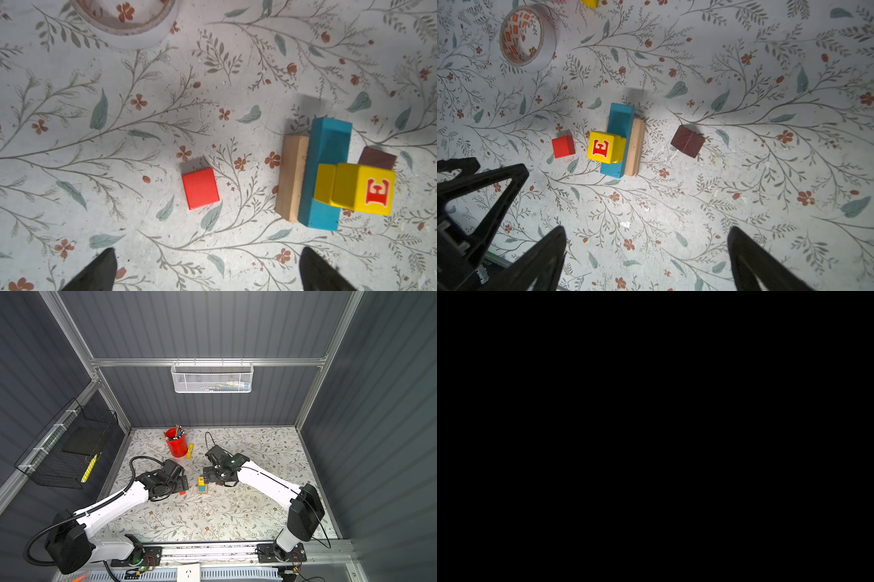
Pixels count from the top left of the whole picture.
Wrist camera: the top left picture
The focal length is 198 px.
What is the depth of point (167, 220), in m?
0.192
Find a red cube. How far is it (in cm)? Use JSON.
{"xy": [200, 187], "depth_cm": 18.2}
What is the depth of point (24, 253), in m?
0.173
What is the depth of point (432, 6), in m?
0.240
